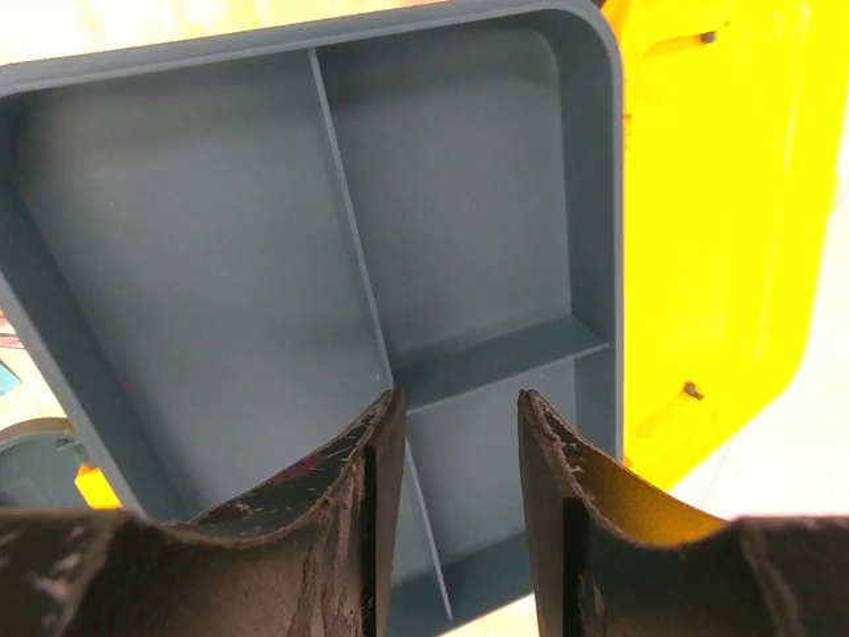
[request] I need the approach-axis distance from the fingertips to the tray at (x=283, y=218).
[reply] 4.5 cm
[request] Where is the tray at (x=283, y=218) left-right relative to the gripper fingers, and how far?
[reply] 5.0 cm to the left
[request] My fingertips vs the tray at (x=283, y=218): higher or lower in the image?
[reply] lower
